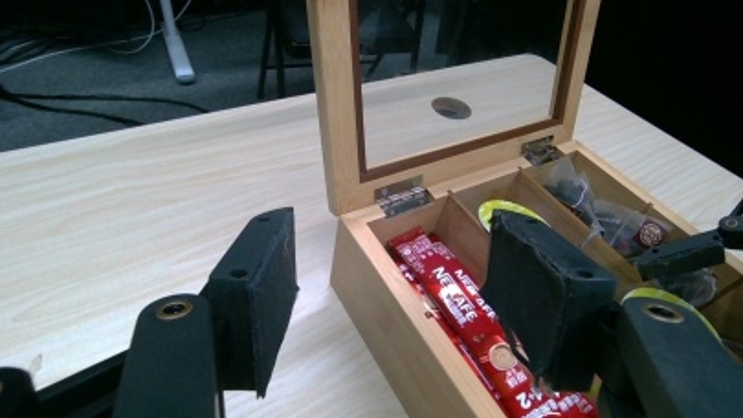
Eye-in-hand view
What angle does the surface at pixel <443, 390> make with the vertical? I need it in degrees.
1°
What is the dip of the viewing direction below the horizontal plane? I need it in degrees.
45°
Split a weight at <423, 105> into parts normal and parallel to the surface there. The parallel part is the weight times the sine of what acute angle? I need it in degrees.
68°
